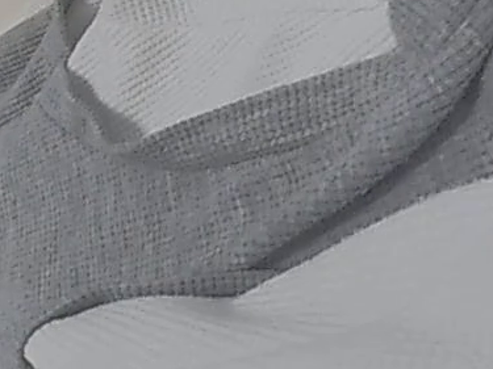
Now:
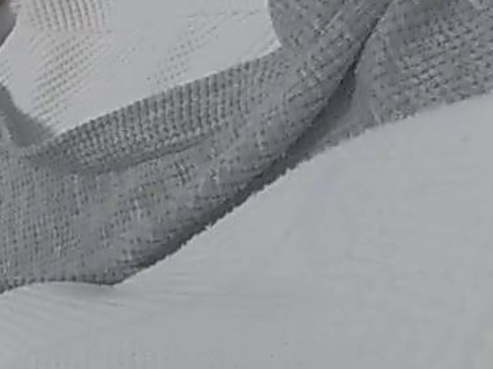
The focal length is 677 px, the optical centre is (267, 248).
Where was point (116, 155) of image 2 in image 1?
[216, 154]
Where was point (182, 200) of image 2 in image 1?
[299, 204]
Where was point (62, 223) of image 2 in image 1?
[154, 221]
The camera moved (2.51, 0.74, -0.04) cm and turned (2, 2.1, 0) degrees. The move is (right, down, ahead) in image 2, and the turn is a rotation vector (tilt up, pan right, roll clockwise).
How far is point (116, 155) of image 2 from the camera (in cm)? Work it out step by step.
Match in image 1: (216, 154)
Lens distortion: small
Corrected for the turn = (216, 154) rotated by (-2, -2.1, 0) degrees = (191, 178)
Disparity in x = 191 - 116 = 75 px
Pixels from centre = 191 - 267 = -76 px
Depth = (focal length * move right - pixels from centre * move ahead) / disparity = (677 * 2.51 - (-76) * (-0.04)) / 75 = (1699.27 - 3.04) / 75 = 1696.23 / 75 = 22.6 cm
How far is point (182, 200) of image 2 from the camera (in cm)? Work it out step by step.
Match in image 1: (299, 204)
Lens distortion: small
Corrected for the turn = (299, 204) rotated by (-2, -2.1, 0) degrees = (274, 228)
Disparity in x = 274 - 182 = 92 px
Pixels from centre = 274 - 267 = 7 px
Depth = (focal length * move right - pixels from centre * move ahead) / disparity = (677 * 2.51 - 7 * (-0.04)) / 92 = (1699.27 - (-0.28)) / 92 = 1699.55 / 92 = 18.5 cm
